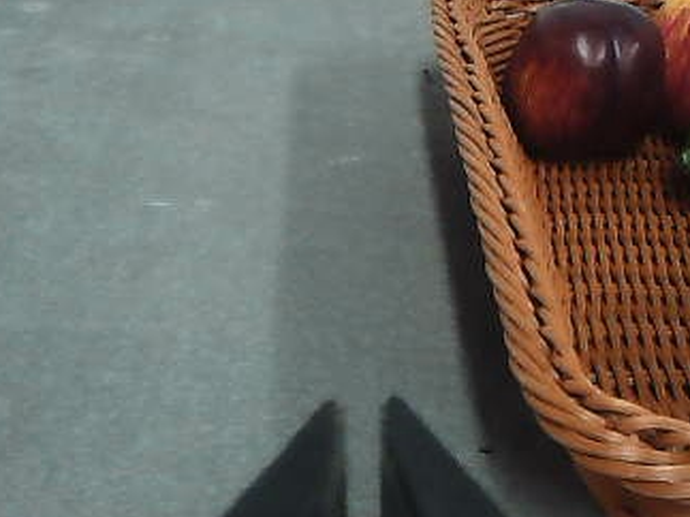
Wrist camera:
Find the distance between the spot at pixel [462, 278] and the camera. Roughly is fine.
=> 34 cm
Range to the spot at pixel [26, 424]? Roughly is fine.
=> 28 cm
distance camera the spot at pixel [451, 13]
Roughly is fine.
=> 39 cm
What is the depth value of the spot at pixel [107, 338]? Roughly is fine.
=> 31 cm
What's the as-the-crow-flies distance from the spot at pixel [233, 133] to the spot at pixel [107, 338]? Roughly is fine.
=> 14 cm
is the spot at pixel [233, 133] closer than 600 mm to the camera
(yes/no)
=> yes
